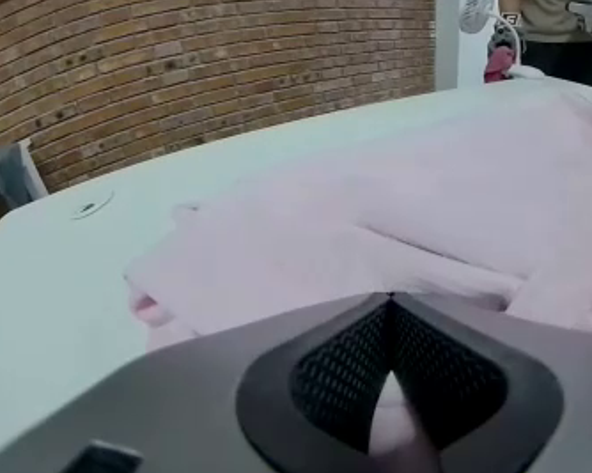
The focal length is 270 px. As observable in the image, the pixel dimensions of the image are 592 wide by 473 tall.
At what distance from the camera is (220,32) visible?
38.37 inches

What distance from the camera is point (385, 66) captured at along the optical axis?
127.6 cm

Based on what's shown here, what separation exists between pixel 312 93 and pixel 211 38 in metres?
0.555

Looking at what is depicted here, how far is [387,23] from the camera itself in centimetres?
112.1

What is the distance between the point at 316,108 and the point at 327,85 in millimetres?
137

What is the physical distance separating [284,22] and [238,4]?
0.742ft

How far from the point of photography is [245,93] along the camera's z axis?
3.816 ft

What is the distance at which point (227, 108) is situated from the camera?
1.183 metres

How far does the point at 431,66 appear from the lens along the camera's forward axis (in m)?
1.353

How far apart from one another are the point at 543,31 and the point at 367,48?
0.943 metres

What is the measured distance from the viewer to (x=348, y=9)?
1030 millimetres

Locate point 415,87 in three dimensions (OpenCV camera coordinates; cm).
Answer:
(73.7, -95.6, 141.8)

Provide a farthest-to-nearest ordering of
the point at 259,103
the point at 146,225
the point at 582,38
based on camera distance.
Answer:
the point at 259,103, the point at 582,38, the point at 146,225

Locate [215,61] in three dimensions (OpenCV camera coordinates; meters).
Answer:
(-0.400, -0.727, 1.043)

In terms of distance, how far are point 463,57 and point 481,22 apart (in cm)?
102.4

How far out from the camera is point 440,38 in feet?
3.916

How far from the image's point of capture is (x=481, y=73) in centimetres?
125.3

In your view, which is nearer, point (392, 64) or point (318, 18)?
point (318, 18)

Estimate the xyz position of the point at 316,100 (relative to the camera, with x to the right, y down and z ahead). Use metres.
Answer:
(0.076, -0.702, 1.285)

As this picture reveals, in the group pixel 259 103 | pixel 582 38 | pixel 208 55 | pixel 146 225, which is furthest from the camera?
pixel 259 103

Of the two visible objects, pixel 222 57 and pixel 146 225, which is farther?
pixel 222 57

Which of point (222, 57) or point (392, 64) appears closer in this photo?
point (222, 57)

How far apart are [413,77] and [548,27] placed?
1026 mm
